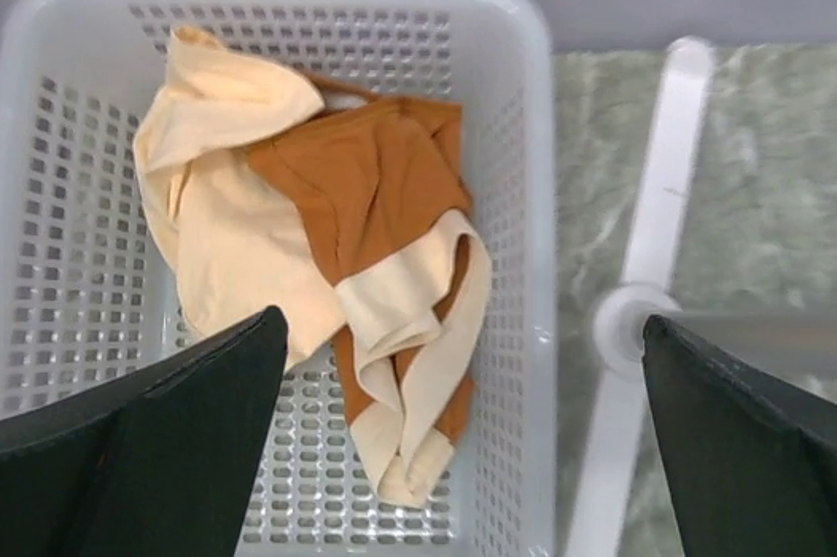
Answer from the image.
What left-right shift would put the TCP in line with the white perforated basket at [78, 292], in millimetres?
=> Maybe 210mm to the left.
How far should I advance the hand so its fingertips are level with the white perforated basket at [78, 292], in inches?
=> About 4.1in.
